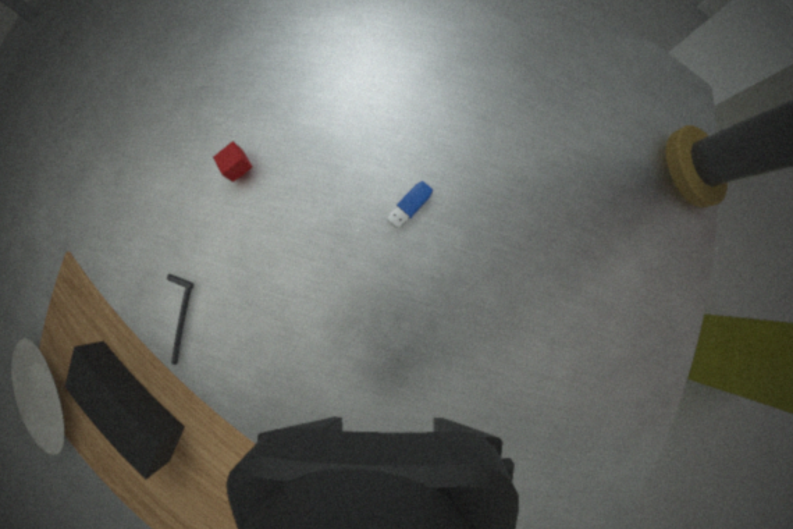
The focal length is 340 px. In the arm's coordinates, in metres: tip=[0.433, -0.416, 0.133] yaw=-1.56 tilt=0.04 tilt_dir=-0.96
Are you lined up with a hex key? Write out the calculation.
Hex key: pixel (182, 312)
Spot straight below the gripper: (392, 376)
Gap right in the picture ≈ -0.178 m
Gap up in the picture ≈ 0.050 m
Picture right, in the arm's axes = (cos(yaw), sin(yaw)) = (cos(-1.56), sin(-1.56)) = (0.011, -1.000)
Picture up, in the arm's axes = (-sin(yaw), cos(yaw)) = (1.000, 0.011)
Move = gap right * picture right + gap up * picture up = -0.178 * (0.011, -1.000) + 0.050 * (1.000, 0.011) = (0.048, 0.179) m
Target = tip + move = (0.433, -0.416) + (0.048, 0.179) = (0.481, -0.237) m
Distance to move = sqrt(0.048^2 + 0.179^2) = 0.185 m
Lined up (within 0.02 m)? 0.185 >= 0.02, so no
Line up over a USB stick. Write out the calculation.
USB stick: pixel (411, 203)
Spot straight below the gripper: (392, 376)
Gap right in the picture ≈ 0.015 m
Gap up in the picture ≈ 0.130 m
Picture right, in the arm's axes = (cos(yaw), sin(yaw)) = (cos(-1.56), sin(-1.56)) = (0.011, -1.000)
Picture up, in the arm's axes = (-sin(yaw), cos(yaw)) = (1.000, 0.011)
Move = gap right * picture right + gap up * picture up = 0.015 * (0.011, -1.000) + 0.130 * (1.000, 0.011) = (0.130, -0.014) m
Target = tip + move = (0.433, -0.416) + (0.130, -0.014) = (0.563, -0.430) m
Distance to move = sqrt(0.130^2 + (-0.014)^2) = 0.131 m
Lined up already (within 0.02 m)? 0.131 >= 0.02, so no
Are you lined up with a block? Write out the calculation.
Block: pixel (233, 162)
Spot straight below the gripper: (392, 376)
Gap right in the picture ≈ -0.124 m
Gap up in the picture ≈ 0.167 m
Picture right, in the arm's axes = (cos(yaw), sin(yaw)) = (cos(-1.56), sin(-1.56)) = (0.011, -1.000)
Picture up, in the arm's axes = (-sin(yaw), cos(yaw)) = (1.000, 0.011)
Move = gap right * picture right + gap up * picture up = -0.124 * (0.011, -1.000) + 0.167 * (1.000, 0.011) = (0.166, 0.126) m
Target = tip + move = (0.433, -0.416) + (0.166, 0.126) = (0.599, -0.290) m
Distance to move = sqrt(0.166^2 + 0.126^2) = 0.208 m
Lined up (within 0.02 m)? 0.208 >= 0.02, so no
